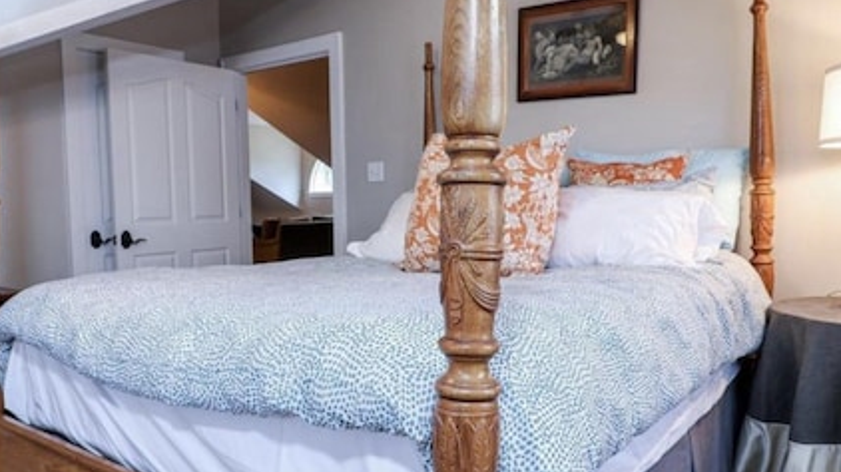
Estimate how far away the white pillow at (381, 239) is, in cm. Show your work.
Edge pixels: (408, 191), (396, 264)
True size ≈ 27.7 cm
Size in the image = √((408 − 396)² + (264 − 191)²) = 74 px
Focal length ≈ 700 px
Distance = focal length × true size / size in the image = 700 × 27.7 / 74 = 262.0 cm
